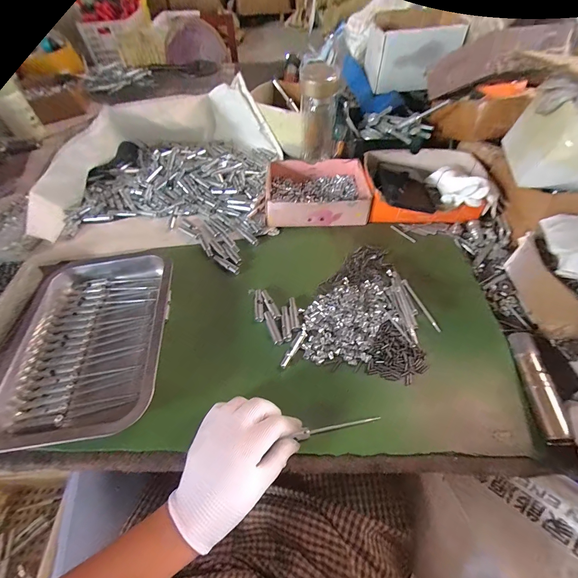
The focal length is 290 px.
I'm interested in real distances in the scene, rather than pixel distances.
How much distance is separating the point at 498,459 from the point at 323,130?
21.46 inches

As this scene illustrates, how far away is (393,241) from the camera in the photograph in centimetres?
49.0

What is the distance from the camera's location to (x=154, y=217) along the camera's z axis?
0.547 m

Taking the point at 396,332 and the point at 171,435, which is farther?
the point at 396,332

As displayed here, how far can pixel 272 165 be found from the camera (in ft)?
1.814

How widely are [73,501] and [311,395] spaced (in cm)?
44.9

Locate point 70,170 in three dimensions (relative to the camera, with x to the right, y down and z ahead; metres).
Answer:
(-0.384, -0.209, 0.516)

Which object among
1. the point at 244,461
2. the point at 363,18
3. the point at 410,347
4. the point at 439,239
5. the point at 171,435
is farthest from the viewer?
the point at 363,18

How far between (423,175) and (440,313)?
0.971 feet

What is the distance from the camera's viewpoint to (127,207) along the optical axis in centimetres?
56.5

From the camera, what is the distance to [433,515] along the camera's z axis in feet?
1.241

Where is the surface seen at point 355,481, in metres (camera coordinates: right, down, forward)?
(0.092, 0.264, 0.403)

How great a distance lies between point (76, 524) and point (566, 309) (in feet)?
2.540

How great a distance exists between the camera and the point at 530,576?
0.360 m

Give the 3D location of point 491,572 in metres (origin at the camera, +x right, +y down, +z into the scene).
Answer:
(0.229, 0.321, 0.332)

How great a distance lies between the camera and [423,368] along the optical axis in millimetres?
358

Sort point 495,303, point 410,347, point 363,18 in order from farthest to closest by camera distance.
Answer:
point 363,18 > point 495,303 > point 410,347

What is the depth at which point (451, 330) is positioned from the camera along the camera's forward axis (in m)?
0.383

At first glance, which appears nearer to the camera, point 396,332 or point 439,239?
point 396,332

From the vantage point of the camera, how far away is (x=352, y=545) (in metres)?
0.354

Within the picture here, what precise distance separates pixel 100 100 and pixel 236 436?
112.0 centimetres

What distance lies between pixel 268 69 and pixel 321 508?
1.100 metres
